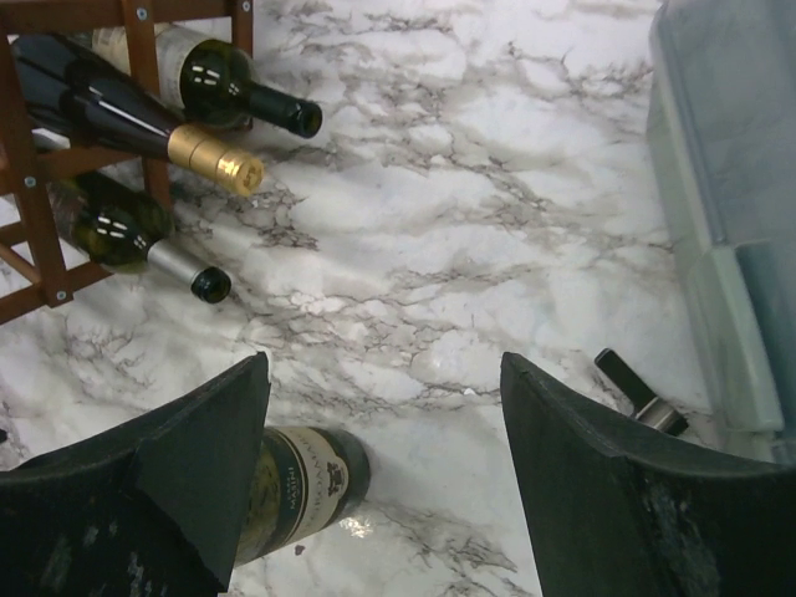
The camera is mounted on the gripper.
**Question:** Of the two upright gridlines in a rule-of-thirds overlay, which one, left or right, is more distant from the wine bottle at pixel (112, 223)?
**Answer:** Right.

**Question:** Would the wine bottle at pixel (112, 223) survive a crop that discards everything to the left of the gripper?
**Answer:** No.

